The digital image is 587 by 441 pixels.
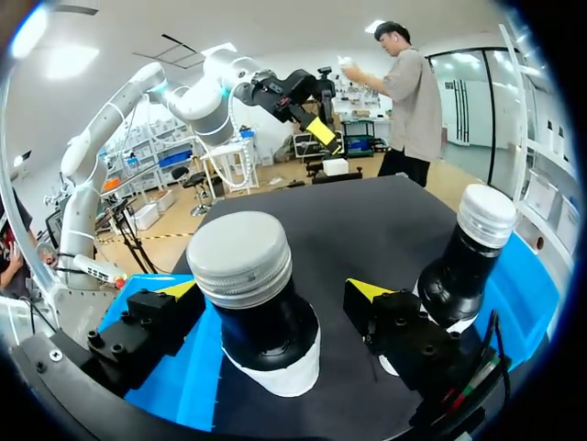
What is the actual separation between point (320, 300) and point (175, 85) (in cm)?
69.3

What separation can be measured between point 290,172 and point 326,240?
9.808ft

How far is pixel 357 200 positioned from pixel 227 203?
15.45 inches

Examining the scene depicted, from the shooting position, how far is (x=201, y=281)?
0.063 meters

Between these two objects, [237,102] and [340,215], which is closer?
[340,215]

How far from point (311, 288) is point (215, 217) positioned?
0.363 metres

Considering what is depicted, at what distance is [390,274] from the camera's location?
0.874 feet

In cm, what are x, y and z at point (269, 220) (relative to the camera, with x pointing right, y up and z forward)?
(-0.5, -0.2, 7.8)

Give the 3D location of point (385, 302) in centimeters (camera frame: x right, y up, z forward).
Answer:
(4.3, -3.7, 6.7)

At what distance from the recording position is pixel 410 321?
0.054m

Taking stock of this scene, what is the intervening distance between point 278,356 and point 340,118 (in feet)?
14.107

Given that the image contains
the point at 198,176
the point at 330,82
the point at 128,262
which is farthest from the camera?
the point at 198,176

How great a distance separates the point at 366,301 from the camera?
0.078m

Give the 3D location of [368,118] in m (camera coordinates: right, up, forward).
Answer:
(1.856, 2.086, 3.557)

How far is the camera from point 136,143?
3.566 meters

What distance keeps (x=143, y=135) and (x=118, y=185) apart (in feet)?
7.760

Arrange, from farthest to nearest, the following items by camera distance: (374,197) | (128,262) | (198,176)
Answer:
(198,176)
(128,262)
(374,197)

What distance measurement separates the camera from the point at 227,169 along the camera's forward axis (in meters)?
2.783

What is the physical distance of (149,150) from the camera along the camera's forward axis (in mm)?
3697

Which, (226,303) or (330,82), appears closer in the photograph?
(226,303)

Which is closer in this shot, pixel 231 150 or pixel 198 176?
pixel 231 150

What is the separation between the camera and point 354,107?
368.5 centimetres

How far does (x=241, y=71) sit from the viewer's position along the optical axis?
0.305 m
